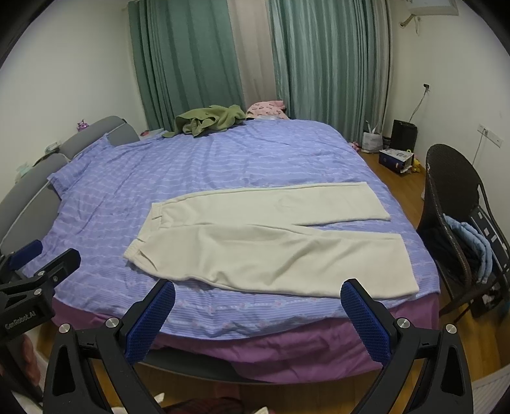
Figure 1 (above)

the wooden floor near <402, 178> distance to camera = 1786mm
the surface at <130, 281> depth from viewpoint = 516mm
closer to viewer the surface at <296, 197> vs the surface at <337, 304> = the surface at <337, 304>
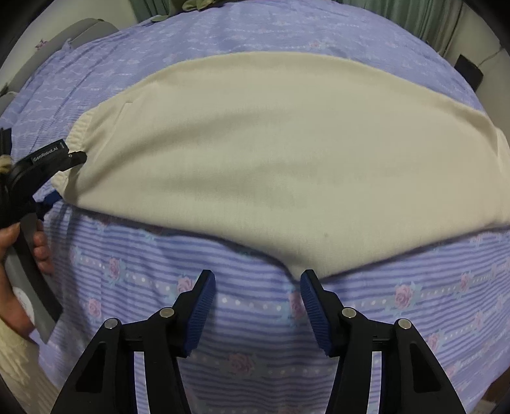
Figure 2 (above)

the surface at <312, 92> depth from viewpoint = 187mm
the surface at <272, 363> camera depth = 112mm
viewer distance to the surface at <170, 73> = 212mm
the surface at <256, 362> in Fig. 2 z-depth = 113mm
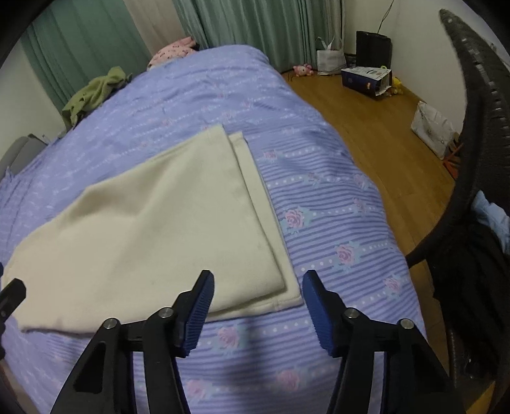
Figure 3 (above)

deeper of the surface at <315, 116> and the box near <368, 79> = the box near <368, 79>
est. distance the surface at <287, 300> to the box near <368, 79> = 1682mm
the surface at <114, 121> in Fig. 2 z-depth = 188mm
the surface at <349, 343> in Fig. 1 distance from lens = 394mm
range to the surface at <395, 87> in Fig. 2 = 199mm
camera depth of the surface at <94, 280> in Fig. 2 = 150mm
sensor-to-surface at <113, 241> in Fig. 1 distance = 659mm
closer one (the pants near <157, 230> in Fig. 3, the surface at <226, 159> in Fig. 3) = the pants near <157, 230> in Fig. 3
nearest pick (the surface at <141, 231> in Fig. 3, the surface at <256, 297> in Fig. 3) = the surface at <256, 297> in Fig. 3
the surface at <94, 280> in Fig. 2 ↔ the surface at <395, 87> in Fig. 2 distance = 452mm
